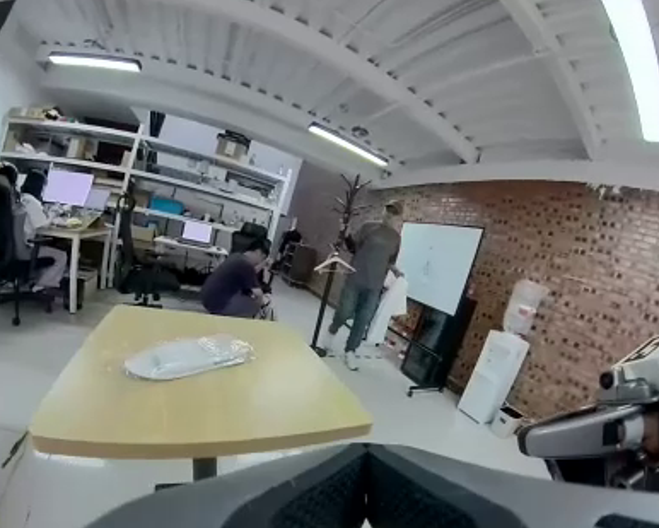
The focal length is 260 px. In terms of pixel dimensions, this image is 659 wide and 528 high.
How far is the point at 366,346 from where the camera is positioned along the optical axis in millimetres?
3161

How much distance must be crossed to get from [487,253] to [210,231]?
123.52 inches

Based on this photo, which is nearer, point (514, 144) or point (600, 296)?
point (600, 296)

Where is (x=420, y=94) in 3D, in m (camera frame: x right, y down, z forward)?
(0.893, -1.820, 2.477)

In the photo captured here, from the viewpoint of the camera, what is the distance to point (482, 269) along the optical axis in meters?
2.50

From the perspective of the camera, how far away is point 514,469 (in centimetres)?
117.9

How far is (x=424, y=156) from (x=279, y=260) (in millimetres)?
4465

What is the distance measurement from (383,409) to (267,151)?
19.562ft

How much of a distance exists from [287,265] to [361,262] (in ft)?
14.16

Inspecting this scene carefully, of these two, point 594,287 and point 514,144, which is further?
point 514,144

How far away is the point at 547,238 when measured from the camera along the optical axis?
1.95 metres

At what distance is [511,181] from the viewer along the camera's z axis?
244.5 cm

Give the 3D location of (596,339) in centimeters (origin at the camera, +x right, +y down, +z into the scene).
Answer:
(208.0, 47.7, 133.6)

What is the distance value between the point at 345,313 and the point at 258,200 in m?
1.96

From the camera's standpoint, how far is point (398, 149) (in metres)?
4.00

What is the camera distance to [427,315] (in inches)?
99.61

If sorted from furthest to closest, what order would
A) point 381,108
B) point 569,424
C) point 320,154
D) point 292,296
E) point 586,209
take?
1. point 292,296
2. point 320,154
3. point 381,108
4. point 586,209
5. point 569,424

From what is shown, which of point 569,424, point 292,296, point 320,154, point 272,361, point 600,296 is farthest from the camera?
point 292,296

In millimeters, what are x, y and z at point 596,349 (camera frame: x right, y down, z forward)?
(2069, 555, 1308)

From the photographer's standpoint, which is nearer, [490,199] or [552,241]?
[552,241]

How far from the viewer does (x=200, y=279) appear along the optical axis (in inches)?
134.62

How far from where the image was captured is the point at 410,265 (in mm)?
2840

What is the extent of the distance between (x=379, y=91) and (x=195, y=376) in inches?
111.35
